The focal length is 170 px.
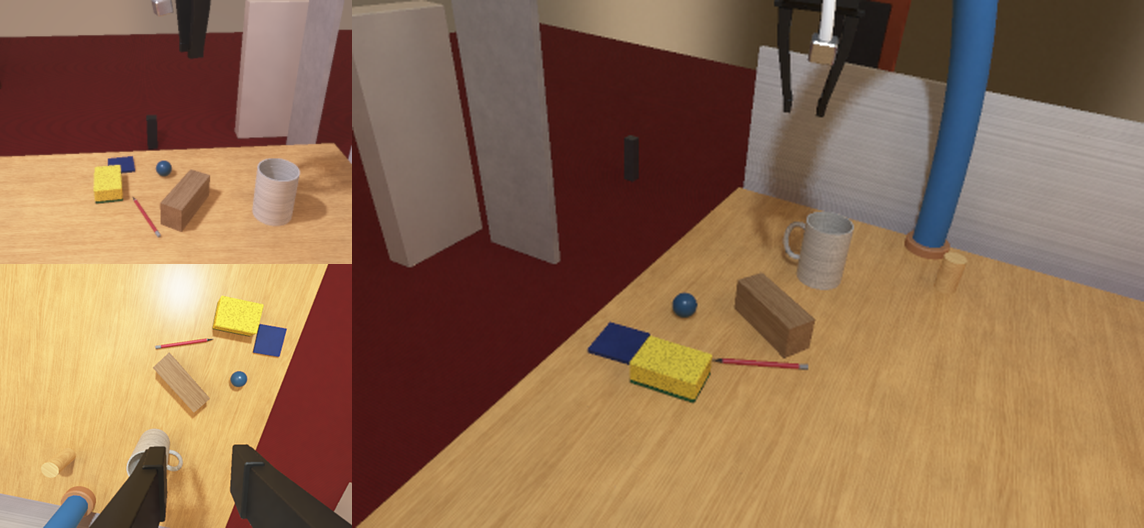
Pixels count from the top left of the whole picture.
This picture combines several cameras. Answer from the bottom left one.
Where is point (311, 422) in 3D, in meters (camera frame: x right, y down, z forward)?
(1.044, 0.206, 1.221)

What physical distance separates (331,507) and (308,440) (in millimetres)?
695

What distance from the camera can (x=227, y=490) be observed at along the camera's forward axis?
0.482 metres

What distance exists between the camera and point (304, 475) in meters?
1.310

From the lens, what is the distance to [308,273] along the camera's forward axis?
0.365 m

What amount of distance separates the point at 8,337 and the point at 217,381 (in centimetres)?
51.2

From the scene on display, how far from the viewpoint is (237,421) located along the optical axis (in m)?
0.439

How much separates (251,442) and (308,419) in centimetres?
111.3

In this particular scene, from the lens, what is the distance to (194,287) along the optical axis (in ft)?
1.242

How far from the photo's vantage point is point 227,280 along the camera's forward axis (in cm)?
37.3

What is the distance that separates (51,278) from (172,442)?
47.9cm

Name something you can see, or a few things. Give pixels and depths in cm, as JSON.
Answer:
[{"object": "mug", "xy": [152, 440], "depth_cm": 38.2}, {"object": "sponge", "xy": [238, 316], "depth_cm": 35.3}, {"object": "block", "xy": [181, 382], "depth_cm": 36.5}, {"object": "cylinder", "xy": [58, 462], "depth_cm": 40.9}, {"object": "pen", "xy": [182, 343], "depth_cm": 39.6}, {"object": "tile", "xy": [269, 340], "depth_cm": 39.0}]

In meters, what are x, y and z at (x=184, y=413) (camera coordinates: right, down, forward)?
(0.025, 0.048, 0.438)

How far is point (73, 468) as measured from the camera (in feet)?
1.568

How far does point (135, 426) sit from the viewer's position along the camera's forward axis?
44.9cm
